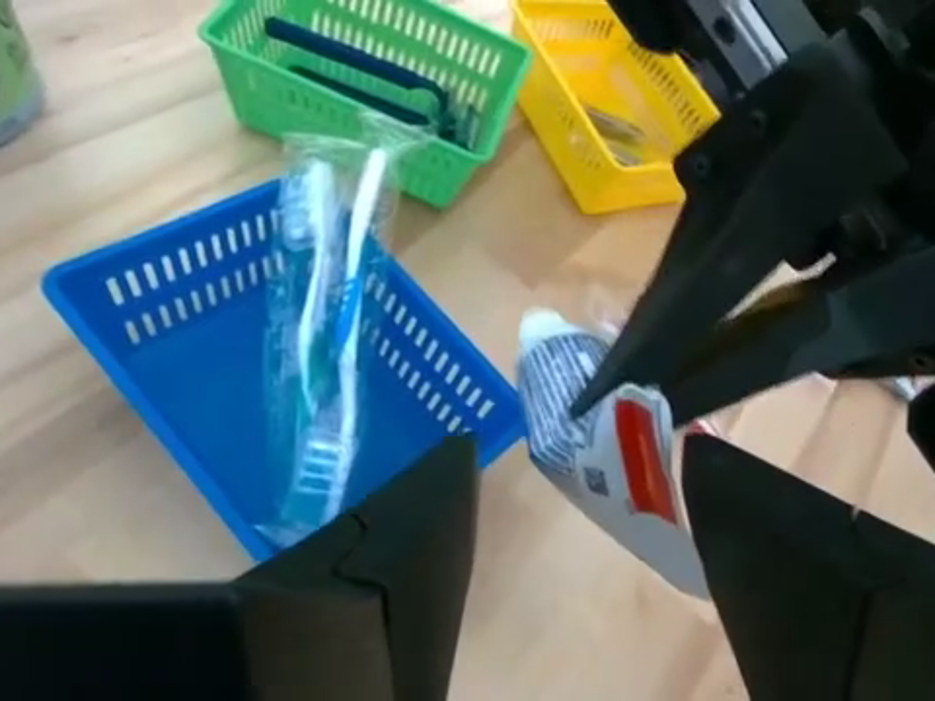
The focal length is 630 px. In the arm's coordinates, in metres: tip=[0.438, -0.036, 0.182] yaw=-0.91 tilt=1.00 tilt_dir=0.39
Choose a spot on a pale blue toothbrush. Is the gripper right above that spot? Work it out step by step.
Pale blue toothbrush: at (312, 312)
Going straight down, the gripper lands at: (377, 644)
Offset right in the picture ≈ -0.052 m
Offset up in the picture ≈ 0.113 m
Picture right, in the arm's axes = (cos(yaw), sin(yaw)) = (cos(-0.91), sin(-0.91)) = (0.614, -0.790)
Picture up, in the arm's axes = (-sin(yaw), cos(yaw)) = (0.790, 0.614)
Move = offset right · picture right + offset up · picture up = -0.052 · (0.614, -0.790) + 0.113 · (0.790, 0.614) = (0.057, 0.110) m
New position = tip + move = (0.438, -0.036) + (0.057, 0.110) = (0.495, 0.074) m
Distance to move = √(0.057² + 0.110²) = 0.124 m
Lined up (within 0.02 m)? 0.124 ≥ 0.02, so no
